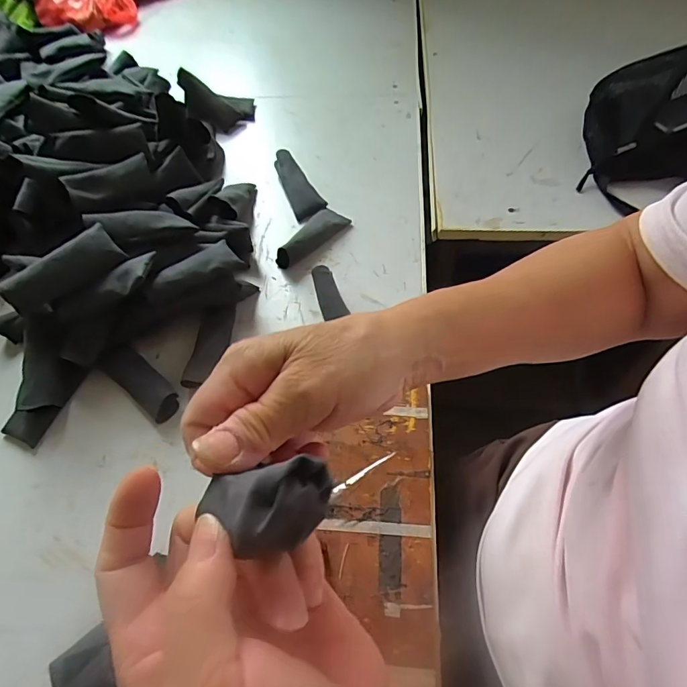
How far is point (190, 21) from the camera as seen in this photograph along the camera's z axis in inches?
32.19

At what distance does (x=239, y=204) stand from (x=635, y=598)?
511 millimetres

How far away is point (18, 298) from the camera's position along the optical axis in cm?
39.4

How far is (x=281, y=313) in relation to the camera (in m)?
0.505

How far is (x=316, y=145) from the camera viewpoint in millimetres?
635

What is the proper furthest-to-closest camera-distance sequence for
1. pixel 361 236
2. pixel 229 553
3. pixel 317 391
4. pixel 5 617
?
pixel 361 236
pixel 5 617
pixel 317 391
pixel 229 553

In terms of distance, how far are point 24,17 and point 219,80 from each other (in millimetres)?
384

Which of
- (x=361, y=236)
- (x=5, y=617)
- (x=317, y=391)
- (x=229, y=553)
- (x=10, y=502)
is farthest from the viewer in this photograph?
(x=361, y=236)

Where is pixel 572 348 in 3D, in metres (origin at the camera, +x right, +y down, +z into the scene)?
(0.151, 0.003, 0.294)

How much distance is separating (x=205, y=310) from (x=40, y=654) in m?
0.318

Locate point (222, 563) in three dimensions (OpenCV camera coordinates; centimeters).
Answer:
(-3.8, 7.0, 14.1)

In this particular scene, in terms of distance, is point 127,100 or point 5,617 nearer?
point 5,617

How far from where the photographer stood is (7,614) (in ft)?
1.201

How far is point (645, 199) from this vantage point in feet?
1.867

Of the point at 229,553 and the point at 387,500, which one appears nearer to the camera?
the point at 229,553

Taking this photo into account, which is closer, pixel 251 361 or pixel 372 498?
pixel 251 361

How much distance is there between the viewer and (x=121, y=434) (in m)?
0.440

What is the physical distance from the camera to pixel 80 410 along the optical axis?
45.6 cm

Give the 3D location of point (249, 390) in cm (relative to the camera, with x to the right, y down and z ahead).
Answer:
(-4.0, 2.0, 18.9)

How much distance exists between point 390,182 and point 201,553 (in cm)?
55.2

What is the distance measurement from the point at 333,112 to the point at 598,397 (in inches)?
21.50

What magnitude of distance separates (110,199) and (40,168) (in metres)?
0.063

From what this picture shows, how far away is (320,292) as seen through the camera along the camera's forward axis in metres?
0.483
